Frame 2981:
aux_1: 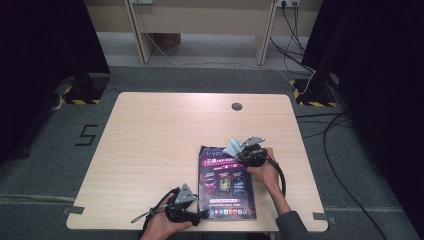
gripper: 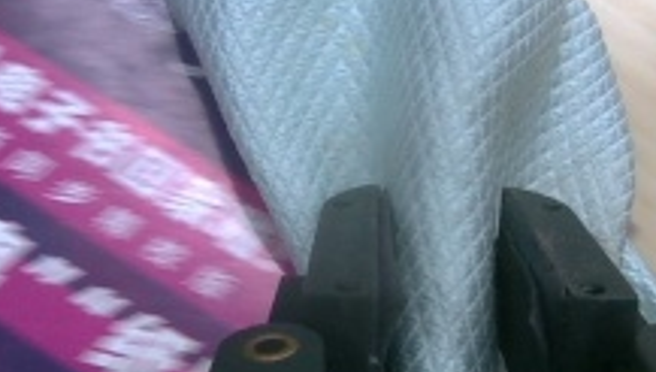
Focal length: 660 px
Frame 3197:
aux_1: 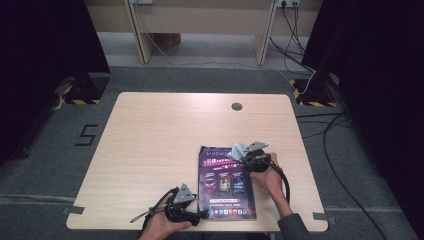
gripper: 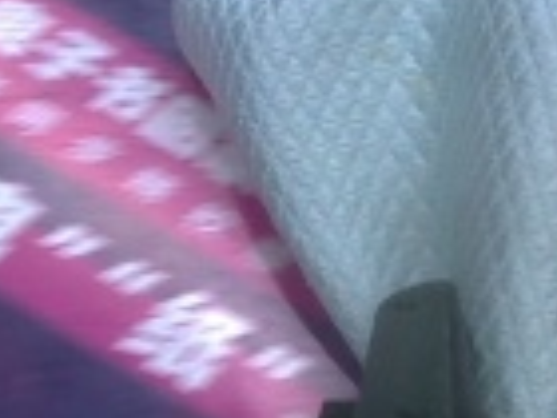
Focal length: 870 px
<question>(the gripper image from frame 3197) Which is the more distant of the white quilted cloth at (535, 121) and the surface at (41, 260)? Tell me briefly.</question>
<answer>It's the surface at (41, 260).</answer>
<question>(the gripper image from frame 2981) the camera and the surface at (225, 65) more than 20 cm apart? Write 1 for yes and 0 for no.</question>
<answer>0</answer>
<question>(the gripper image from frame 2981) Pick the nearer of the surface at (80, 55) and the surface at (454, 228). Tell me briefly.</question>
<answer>The surface at (454, 228), I think.</answer>
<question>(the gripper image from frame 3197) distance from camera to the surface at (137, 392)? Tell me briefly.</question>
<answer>Somewhere near 11.5 cm.</answer>
